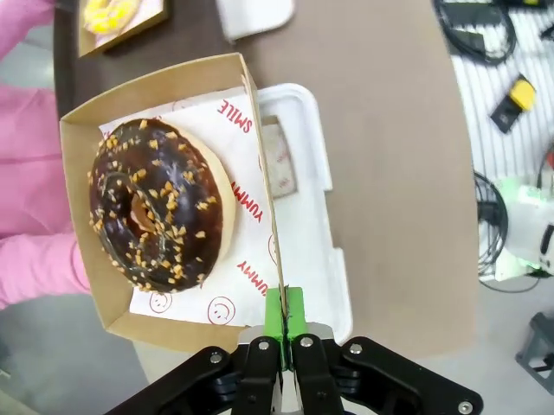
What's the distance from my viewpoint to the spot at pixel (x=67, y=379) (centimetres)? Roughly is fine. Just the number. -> 213
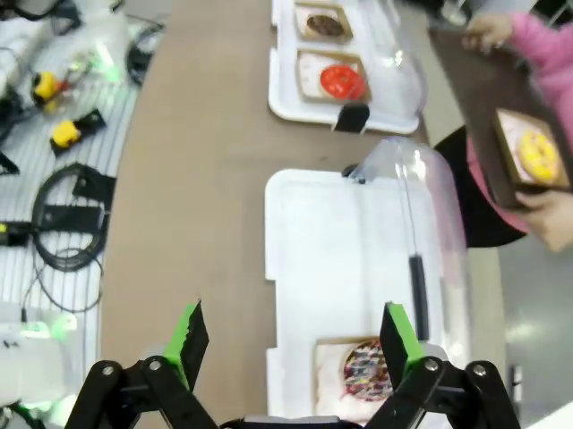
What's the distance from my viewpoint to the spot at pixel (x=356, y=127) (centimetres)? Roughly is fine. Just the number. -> 58
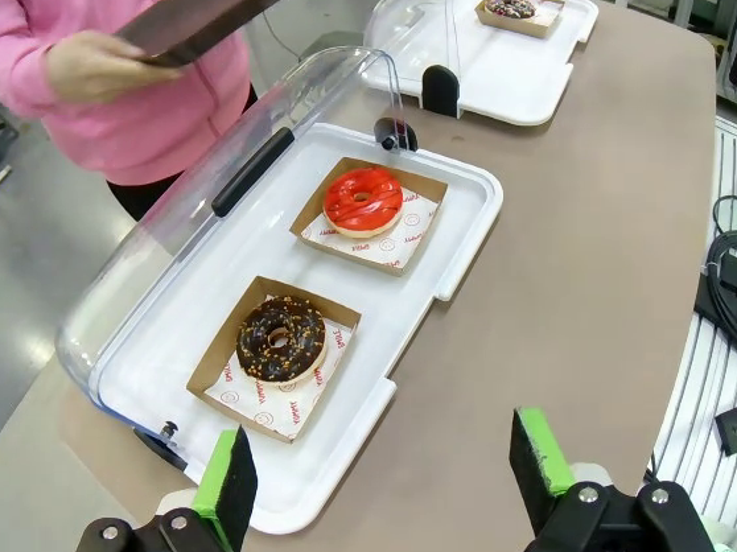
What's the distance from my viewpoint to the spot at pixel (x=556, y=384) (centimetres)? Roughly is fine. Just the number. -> 43
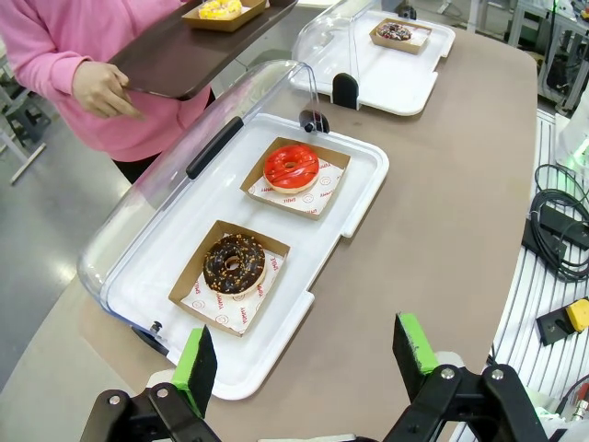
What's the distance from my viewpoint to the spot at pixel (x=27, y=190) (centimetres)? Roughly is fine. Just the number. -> 211
